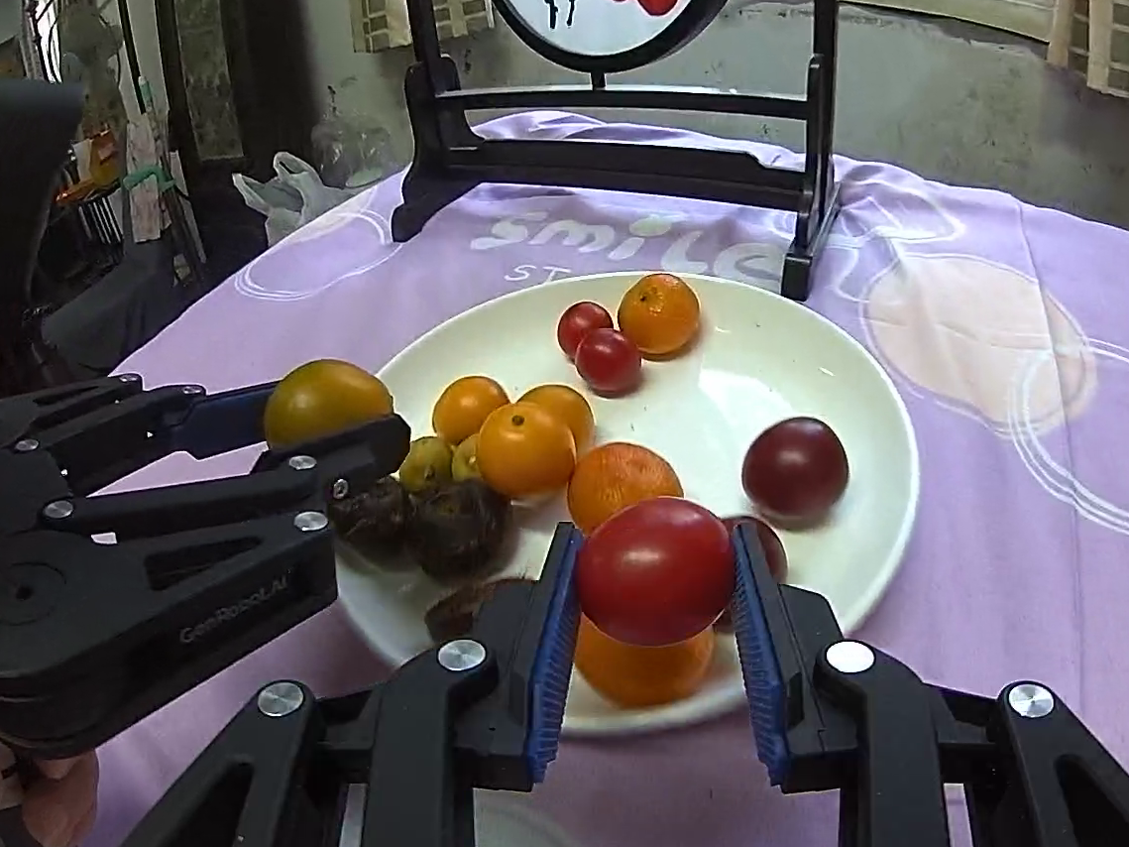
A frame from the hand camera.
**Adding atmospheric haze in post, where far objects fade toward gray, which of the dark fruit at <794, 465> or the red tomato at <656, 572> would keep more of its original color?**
the red tomato

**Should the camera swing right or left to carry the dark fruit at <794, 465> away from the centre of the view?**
left

